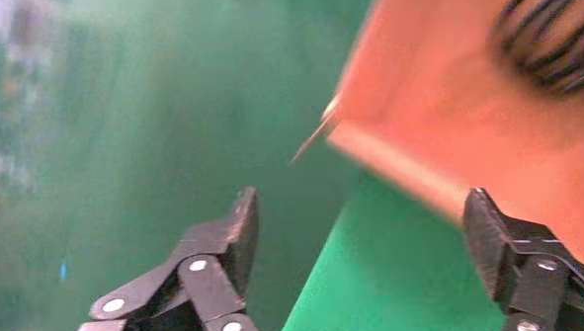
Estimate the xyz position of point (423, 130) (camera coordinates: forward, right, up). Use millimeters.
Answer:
(290, 91, 24)

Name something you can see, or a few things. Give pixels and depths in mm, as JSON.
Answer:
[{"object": "box", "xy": [510, 135], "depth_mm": 252}]

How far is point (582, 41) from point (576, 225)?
0.103m

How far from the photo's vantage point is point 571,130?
231mm

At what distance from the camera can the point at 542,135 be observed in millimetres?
241

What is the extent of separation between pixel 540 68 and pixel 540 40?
0.052 feet

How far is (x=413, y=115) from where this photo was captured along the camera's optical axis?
0.965 ft

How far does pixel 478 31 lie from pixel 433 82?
42 millimetres

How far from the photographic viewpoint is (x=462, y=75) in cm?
27.1

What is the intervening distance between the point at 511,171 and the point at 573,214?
0.043 meters

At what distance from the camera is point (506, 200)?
9.95 inches

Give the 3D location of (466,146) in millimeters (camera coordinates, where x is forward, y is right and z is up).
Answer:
(270, 114, 12)

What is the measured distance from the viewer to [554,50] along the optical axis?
0.758ft

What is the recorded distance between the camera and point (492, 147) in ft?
0.851

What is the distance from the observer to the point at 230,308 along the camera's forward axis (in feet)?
0.321
